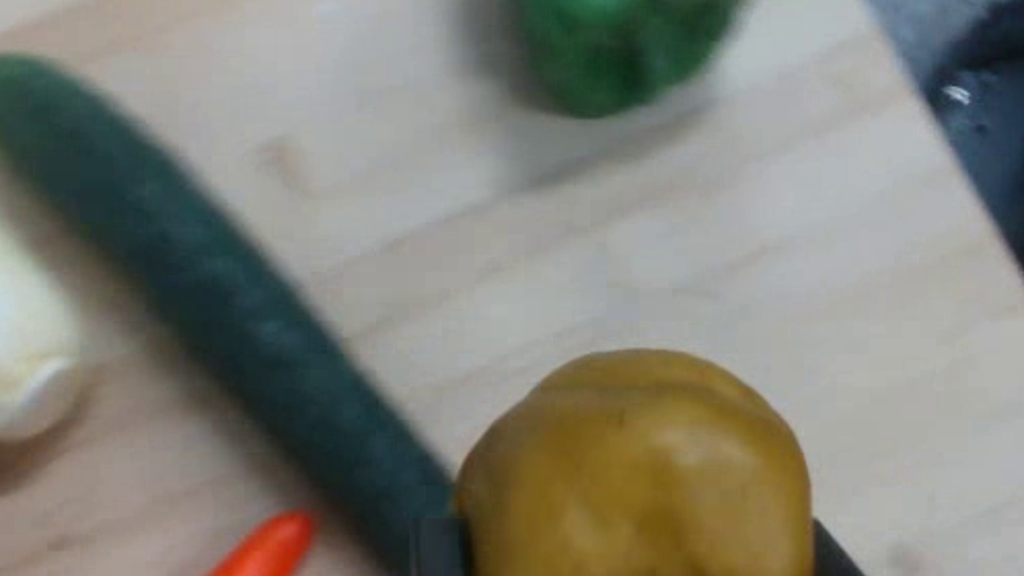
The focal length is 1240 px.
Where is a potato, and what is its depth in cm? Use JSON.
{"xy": [642, 550], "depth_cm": 14.8}
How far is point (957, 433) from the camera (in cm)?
36.6
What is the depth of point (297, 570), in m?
0.38
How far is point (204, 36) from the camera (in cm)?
40.6
